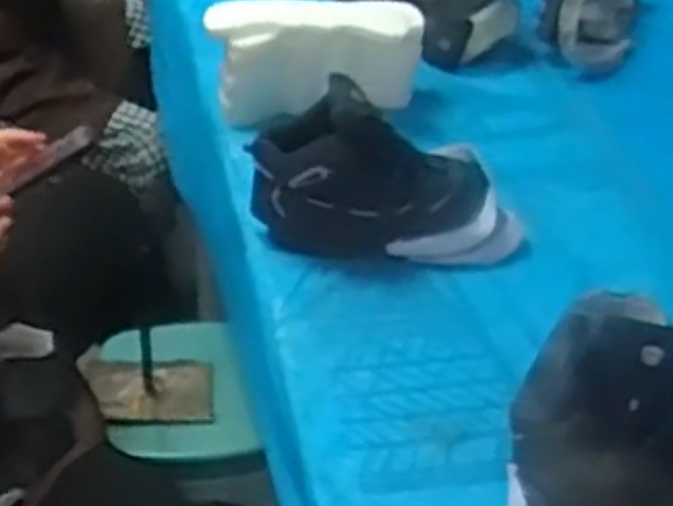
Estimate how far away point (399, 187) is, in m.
1.298
